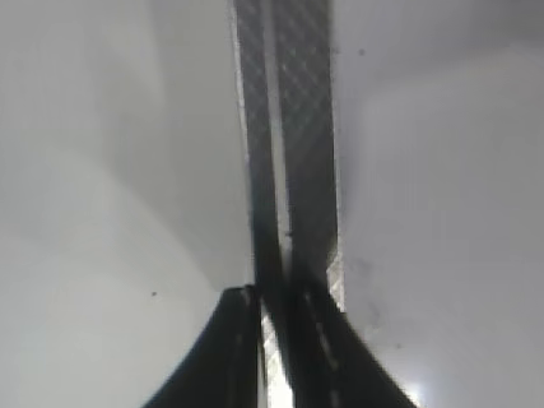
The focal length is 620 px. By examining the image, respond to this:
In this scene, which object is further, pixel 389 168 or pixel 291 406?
pixel 291 406

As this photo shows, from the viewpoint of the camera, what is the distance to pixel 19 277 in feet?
0.424

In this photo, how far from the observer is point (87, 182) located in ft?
0.396

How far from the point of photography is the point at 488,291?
0.411 ft

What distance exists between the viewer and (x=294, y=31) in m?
0.107

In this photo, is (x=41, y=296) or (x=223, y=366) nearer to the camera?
(x=223, y=366)

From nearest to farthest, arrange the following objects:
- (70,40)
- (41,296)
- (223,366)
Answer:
(223,366), (70,40), (41,296)

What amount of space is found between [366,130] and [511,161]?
0.088 feet

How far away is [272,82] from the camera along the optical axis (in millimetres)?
110

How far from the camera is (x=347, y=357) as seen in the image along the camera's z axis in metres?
0.091

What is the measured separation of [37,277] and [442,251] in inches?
3.20

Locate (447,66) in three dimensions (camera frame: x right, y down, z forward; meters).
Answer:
(0.031, -0.024, 0.109)

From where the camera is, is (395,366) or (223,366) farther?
(395,366)

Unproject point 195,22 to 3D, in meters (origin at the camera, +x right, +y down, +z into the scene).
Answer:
(-0.013, -0.032, 0.109)

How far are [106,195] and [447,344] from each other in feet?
0.245

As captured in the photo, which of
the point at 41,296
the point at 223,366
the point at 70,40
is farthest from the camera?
the point at 41,296

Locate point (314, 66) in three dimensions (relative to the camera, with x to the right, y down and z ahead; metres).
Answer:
(0.007, -0.024, 0.109)

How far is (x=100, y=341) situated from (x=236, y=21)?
73 millimetres

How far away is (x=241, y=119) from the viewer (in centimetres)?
11.5

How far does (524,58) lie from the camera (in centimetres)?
10.7

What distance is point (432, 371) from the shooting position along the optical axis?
0.133 meters

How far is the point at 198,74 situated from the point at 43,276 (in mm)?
53
